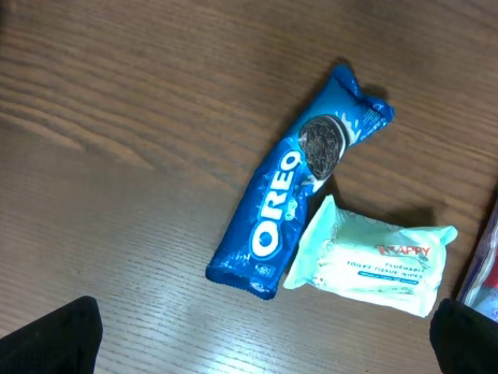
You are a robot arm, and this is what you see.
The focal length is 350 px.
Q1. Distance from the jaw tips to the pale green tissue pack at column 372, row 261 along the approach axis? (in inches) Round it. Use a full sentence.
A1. In the gripper's forward direction, the gap from the tips to the pale green tissue pack at column 372, row 261 measures 6 inches.

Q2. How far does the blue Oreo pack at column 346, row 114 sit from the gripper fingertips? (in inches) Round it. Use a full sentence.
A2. The distance separating the blue Oreo pack at column 346, row 114 from the fingertips is 8 inches.

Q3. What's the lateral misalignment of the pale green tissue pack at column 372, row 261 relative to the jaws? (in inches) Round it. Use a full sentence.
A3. The side offset from the fingertips to the pale green tissue pack at column 372, row 261 works out to 3 inches to the right.

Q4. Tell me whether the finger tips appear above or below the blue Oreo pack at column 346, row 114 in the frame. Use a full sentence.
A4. In the frame, the finger tips are below the blue Oreo pack at column 346, row 114.

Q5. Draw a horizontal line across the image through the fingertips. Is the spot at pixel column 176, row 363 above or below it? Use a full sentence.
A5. The spot at pixel column 176, row 363 appears below the fingertips in the image.

